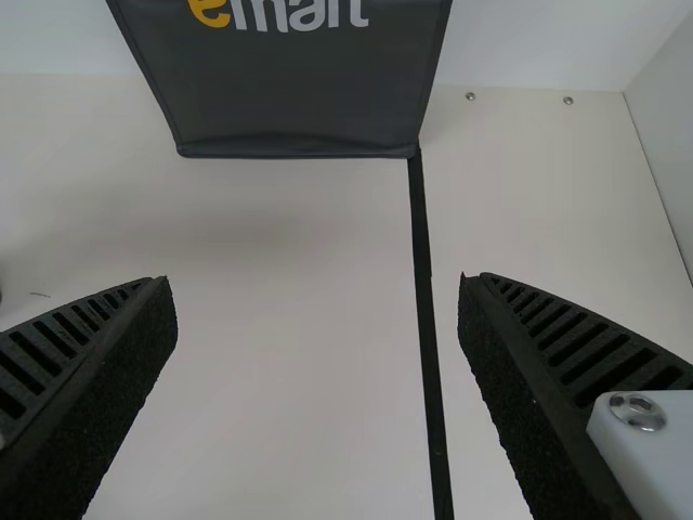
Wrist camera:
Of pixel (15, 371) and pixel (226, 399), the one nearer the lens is pixel (15, 371).
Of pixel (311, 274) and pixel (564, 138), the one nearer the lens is pixel (311, 274).
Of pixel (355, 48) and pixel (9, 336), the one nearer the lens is pixel (9, 336).
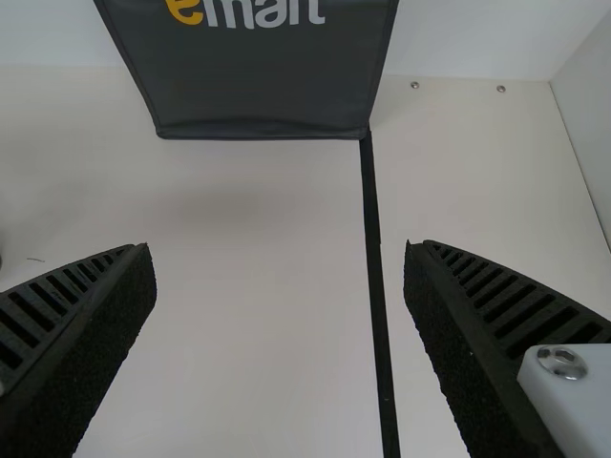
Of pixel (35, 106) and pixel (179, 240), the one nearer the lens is pixel (179, 240).
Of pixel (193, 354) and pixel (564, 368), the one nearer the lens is pixel (564, 368).
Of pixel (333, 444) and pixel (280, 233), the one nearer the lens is pixel (333, 444).
